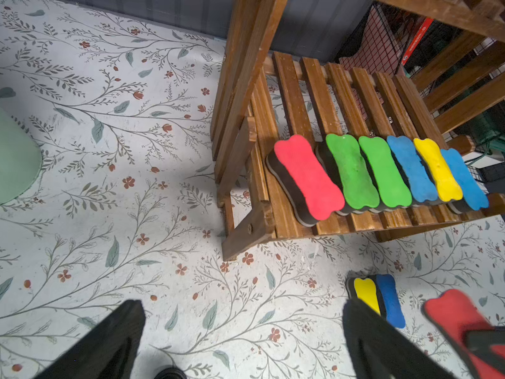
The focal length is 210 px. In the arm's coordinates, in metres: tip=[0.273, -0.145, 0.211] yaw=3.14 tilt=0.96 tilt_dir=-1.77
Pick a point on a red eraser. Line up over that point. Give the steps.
Red eraser: pixel (462, 315)
Going straight down, the gripper lands at: (198, 304)
Gap right in the picture ≈ 0.229 m
Gap up in the picture ≈ -0.009 m
Picture right, in the arm's axes = (cos(yaw), sin(yaw)) = (cos(3.14), sin(3.14)) = (-1.000, 0.002)
Picture up, in the arm's axes = (-sin(yaw), cos(yaw)) = (-0.002, -1.000)
Move = gap right × picture right + gap up × picture up = 0.229 × (-1.000, 0.002) + (-0.009) × (-0.002, -1.000) = (-0.229, 0.009) m
Target = tip + move = (0.273, -0.145) + (-0.229, 0.009) = (0.044, -0.136) m
Distance to move = √((-0.229)² + 0.009²) = 0.229 m
Lined up before the move (within 0.02 m)? 0.229 ≥ 0.02, so no
